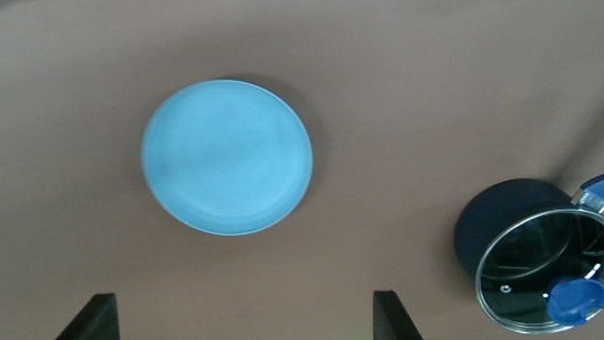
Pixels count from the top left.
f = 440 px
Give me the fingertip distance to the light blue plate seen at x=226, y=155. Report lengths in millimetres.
Something like 374 mm.
